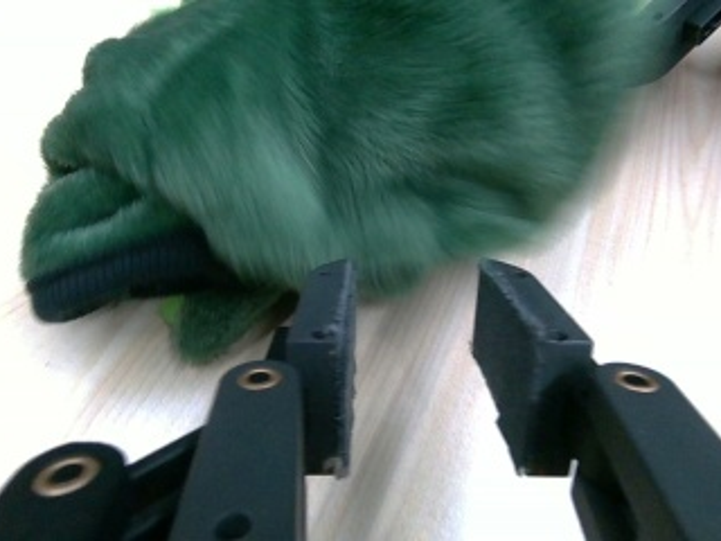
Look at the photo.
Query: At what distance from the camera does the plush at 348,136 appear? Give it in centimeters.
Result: It's about 13.8 centimeters away.
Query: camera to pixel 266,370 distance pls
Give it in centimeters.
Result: Looks like 7.3 centimeters.
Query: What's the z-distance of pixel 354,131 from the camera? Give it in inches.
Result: About 5.4 inches.
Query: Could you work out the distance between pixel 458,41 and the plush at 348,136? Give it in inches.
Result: Close to 1.5 inches.
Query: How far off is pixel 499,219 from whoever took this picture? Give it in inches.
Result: It's about 5.8 inches away.
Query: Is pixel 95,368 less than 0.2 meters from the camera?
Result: Yes.
